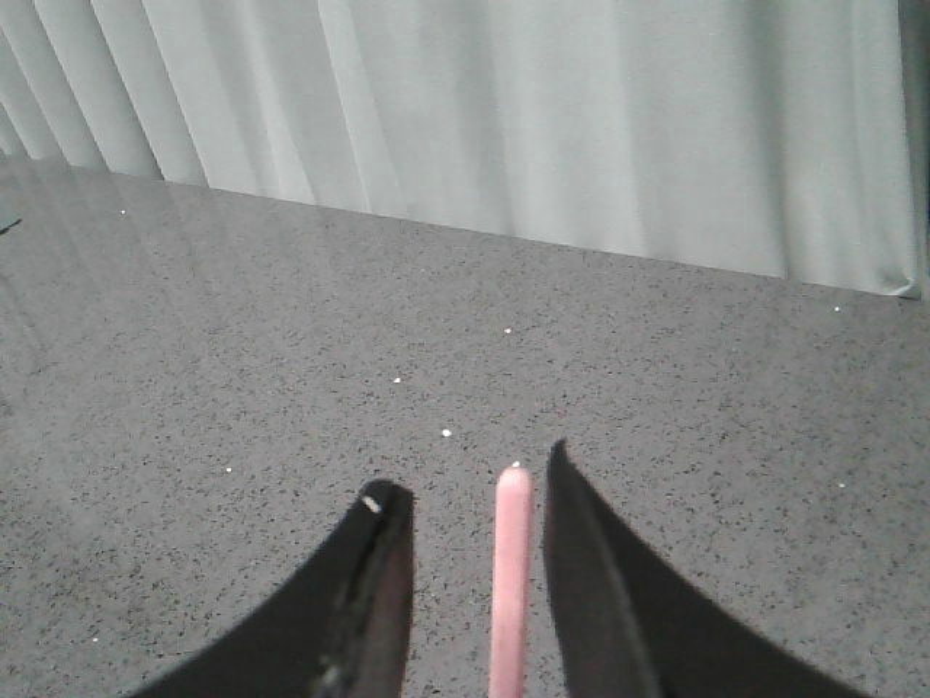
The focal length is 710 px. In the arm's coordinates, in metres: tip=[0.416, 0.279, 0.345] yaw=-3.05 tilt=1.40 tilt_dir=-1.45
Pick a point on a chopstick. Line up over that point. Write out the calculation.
Chopstick: at (512, 569)
Going straight down, the gripper lands at: (517, 685)
Error right in the picture ≈ 0.002 m
Error up in the picture ≈ 0.012 m
Picture right, in the arm's axes = (cos(yaw), sin(yaw)) = (cos(-3.05), sin(-3.05)) = (-0.996, -0.091)
Picture up, in the arm's axes = (-sin(yaw), cos(yaw)) = (0.091, -0.996)
Move = error right * picture right + error up * picture up = 0.002 * (-0.996, -0.091) + 0.012 * (0.091, -0.996) = (-0.001, -0.012) m
New position = tip + move = (0.416, 0.279) + (-0.001, -0.012) = (0.415, 0.267) m
Distance to move = sqrt((-0.001)^2 + (-0.012)^2) = 0.012 m
Lined up before moving (within 0.02 m)? 0.012 < 0.02, so yes
